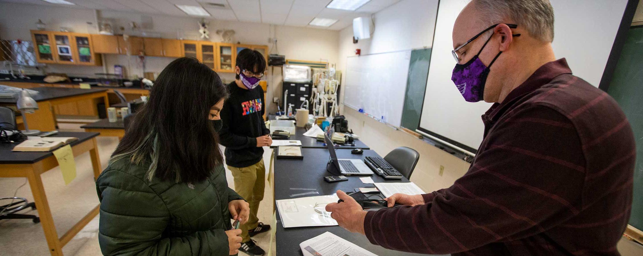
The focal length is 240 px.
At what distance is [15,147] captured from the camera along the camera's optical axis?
1.68 metres

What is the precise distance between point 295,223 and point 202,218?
41 cm

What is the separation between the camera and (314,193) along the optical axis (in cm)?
145

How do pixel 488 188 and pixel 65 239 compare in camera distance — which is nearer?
pixel 488 188

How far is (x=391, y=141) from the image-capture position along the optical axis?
13.0 feet

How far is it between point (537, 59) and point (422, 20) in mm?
2851

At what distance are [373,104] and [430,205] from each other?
12.7 feet

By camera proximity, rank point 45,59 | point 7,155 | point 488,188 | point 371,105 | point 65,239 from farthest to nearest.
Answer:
1. point 45,59
2. point 371,105
3. point 65,239
4. point 7,155
5. point 488,188

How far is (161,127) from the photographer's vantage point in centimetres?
80

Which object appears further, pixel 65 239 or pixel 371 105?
pixel 371 105

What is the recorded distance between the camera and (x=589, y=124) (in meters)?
0.48

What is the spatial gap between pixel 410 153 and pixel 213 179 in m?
1.55

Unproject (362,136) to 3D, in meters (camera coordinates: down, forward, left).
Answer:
(0.19, 5.21, -0.89)

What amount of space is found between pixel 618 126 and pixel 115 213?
51.0 inches

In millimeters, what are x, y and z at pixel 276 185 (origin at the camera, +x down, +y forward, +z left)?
(367, 1538, 287)

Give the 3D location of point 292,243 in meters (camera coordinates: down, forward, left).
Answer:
(0.49, 1.02, 0.12)

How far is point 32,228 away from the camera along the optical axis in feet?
7.18

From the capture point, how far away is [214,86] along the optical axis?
912mm

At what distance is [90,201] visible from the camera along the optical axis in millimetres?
2652

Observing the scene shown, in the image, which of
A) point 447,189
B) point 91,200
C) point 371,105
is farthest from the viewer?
point 371,105

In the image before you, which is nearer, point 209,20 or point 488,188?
point 488,188

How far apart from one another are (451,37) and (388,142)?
76.6 inches

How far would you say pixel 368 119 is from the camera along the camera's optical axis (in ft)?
15.9
